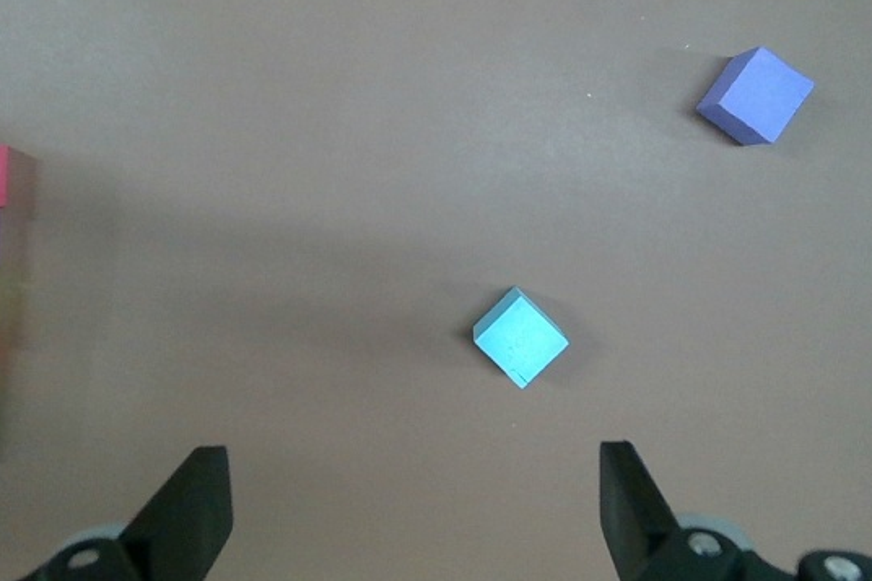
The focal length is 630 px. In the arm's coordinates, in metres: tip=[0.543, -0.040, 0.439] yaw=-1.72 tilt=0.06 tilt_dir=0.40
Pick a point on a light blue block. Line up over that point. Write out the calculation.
Light blue block: pixel (516, 334)
Spot straight below the gripper: (457, 255)
Error right in the image: about 0.053 m
Error up in the image: about -0.065 m
Image right, in the arm's axes = (cos(yaw), sin(yaw)) = (cos(-1.72), sin(-1.72)) = (-0.149, -0.989)
Image up, in the arm's axes = (-sin(yaw), cos(yaw)) = (0.989, -0.149)
Move = error right * image right + error up * image up = 0.053 * (-0.149, -0.989) + (-0.065) * (0.989, -0.149) = (-0.072, -0.043) m
New position = tip + move = (0.543, -0.040) + (-0.072, -0.043) = (0.471, -0.083) m
Length of the move = sqrt((-0.072)^2 + (-0.043)^2) = 0.084 m
Lined up already (within 0.02 m)? 0.084 >= 0.02, so no
